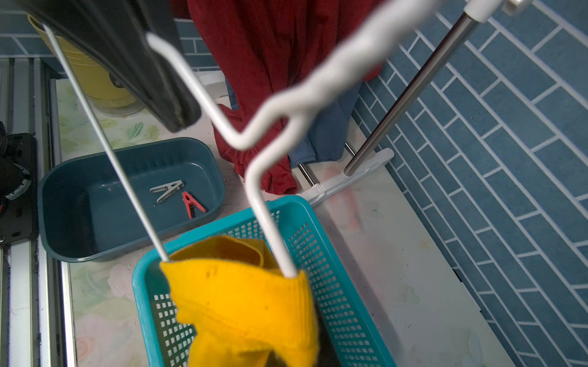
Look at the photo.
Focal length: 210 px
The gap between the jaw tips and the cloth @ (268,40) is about 0.397 m.
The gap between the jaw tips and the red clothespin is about 0.369 m.
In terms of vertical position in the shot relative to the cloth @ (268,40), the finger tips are further down.
